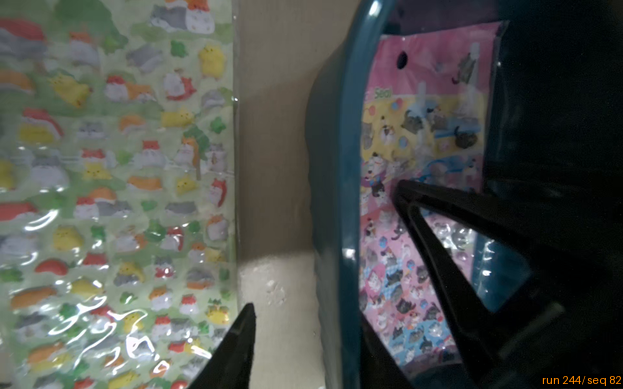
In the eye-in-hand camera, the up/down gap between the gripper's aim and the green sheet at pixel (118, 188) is 4.5 cm up.
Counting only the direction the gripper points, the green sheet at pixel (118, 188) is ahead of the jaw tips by 2.4 cm.
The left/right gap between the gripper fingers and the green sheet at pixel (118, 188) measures 8.1 cm to the left.
